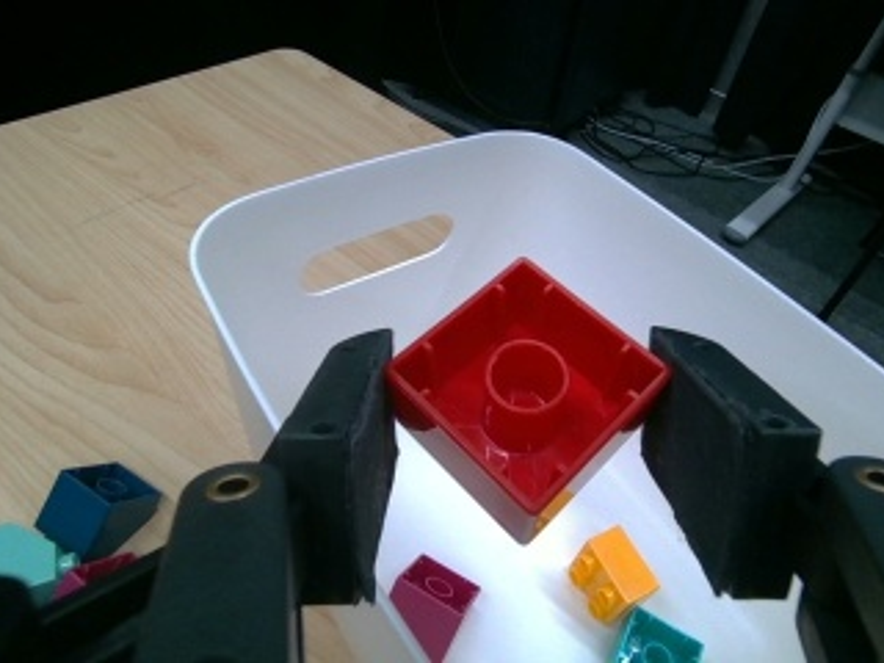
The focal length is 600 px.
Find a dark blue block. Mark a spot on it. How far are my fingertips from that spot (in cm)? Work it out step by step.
Where the fingertips would meet: at (518, 377), depth: about 11.2 cm
Dark blue block: at (100, 504), depth: about 25.6 cm
Ahead = object depth - fingertip depth = 25.6 - 11.2 = 14.4 cm
Right of the fingertips: about -16.8 cm
Down from the fingertips: about 6.5 cm
Total distance = sqrt(ahead^2 + right^2 + down^2) = sqrt(14.4^2 + (-16.8)^2 + 6.5^2) = 23.1 cm
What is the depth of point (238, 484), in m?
0.067
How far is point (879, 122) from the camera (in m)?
1.602
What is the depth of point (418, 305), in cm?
32.6
